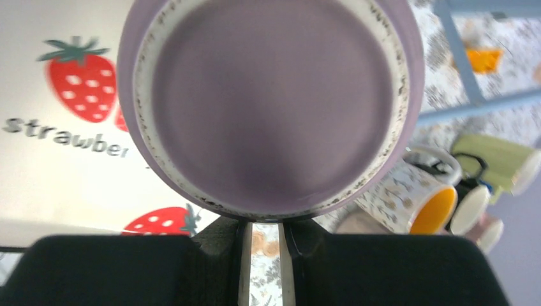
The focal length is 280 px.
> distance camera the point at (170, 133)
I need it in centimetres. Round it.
about 8 centimetres
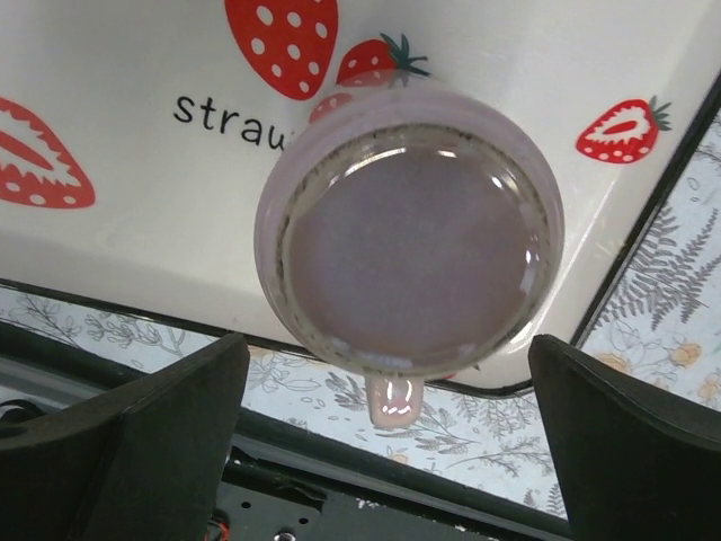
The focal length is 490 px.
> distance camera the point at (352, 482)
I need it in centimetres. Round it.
about 33 centimetres
